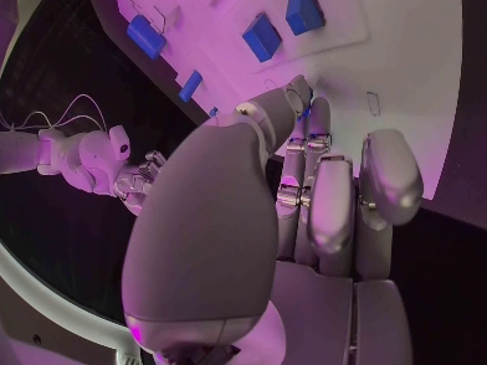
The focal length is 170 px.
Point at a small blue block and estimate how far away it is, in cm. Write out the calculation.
Location: (262, 37)
Edges: (252, 23), (274, 53)
Span in pixels = √((274 - 252)² + (53 - 23)²) = 37 px
Real span ≈ 2.2 cm
Distance = focal length × real span / span in pixels = 170 × 2.2 / 37 = 10.1 cm
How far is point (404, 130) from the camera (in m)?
0.105
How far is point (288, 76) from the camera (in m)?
0.144
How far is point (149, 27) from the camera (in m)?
0.187
